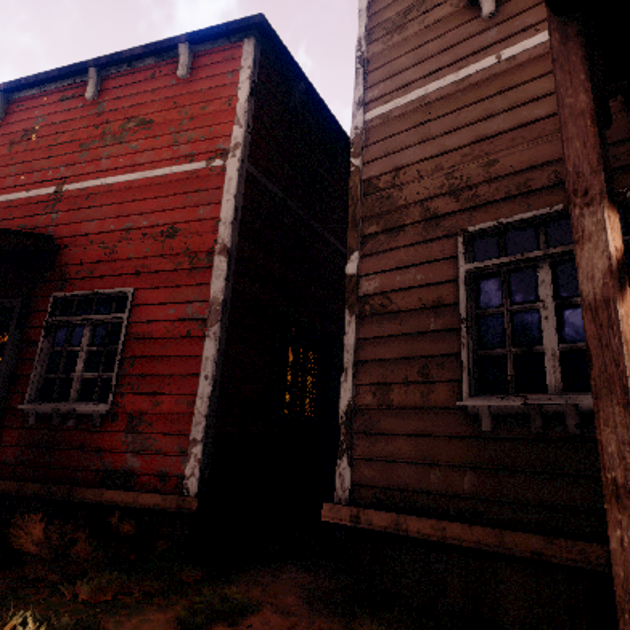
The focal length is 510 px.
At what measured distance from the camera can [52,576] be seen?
5.26 meters

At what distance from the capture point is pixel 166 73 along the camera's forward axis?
7.60 metres

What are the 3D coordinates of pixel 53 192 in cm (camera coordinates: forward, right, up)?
(798, -392, 190)

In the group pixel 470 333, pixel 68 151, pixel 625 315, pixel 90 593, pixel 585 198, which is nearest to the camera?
pixel 625 315

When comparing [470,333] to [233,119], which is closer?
[470,333]

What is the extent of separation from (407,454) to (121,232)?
4.96 metres

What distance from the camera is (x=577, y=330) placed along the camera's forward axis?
1003 cm

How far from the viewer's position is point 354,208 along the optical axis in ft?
17.8

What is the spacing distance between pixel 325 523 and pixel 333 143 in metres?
6.61

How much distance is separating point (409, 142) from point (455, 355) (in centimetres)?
226

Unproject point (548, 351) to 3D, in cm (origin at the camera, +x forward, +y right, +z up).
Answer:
(377, 176, -26)

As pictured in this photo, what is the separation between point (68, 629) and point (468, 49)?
18.8 ft

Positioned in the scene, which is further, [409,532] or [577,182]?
[409,532]

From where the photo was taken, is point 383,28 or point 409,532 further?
point 383,28

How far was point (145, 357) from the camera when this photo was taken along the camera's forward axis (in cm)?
653

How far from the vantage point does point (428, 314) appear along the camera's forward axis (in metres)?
4.55

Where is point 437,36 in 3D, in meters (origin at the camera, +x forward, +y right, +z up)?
(5.03, 1.31, 2.97)

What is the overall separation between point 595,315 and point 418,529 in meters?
2.86

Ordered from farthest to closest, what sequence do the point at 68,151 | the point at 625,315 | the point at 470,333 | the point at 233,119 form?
the point at 68,151, the point at 233,119, the point at 470,333, the point at 625,315

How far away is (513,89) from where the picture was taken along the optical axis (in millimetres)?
4297

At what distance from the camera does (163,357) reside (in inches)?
253

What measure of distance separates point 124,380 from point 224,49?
4.77 m

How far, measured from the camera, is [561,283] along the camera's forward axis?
384 inches
